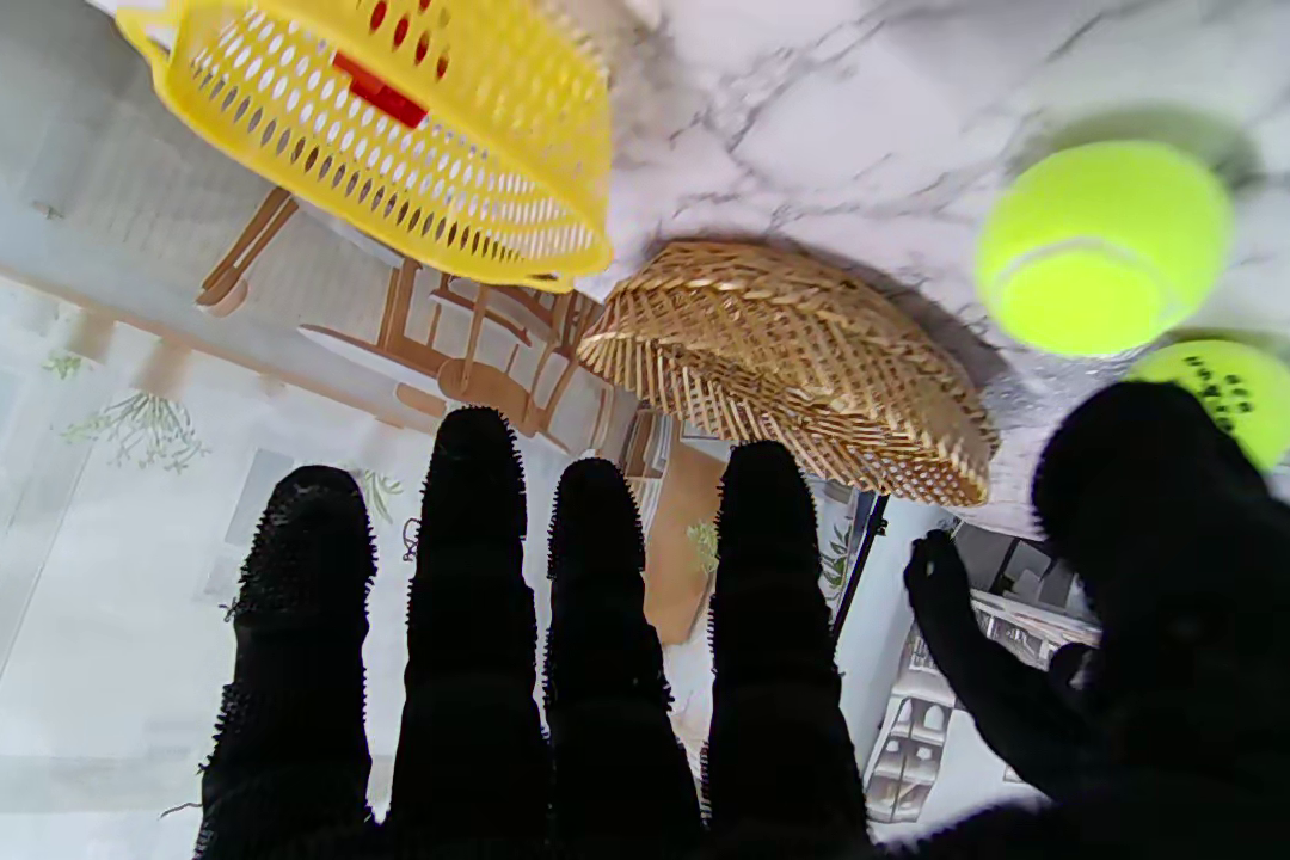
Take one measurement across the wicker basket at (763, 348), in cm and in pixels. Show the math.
Actual size: about 24.9 cm
Edge pixels: (615, 290), (998, 437)
Size in the image = sqrt((998 - 615)^2 + (437 - 290)^2) = 410 px
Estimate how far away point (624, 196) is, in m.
0.35
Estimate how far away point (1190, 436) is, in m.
0.06
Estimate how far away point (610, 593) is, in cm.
10.9
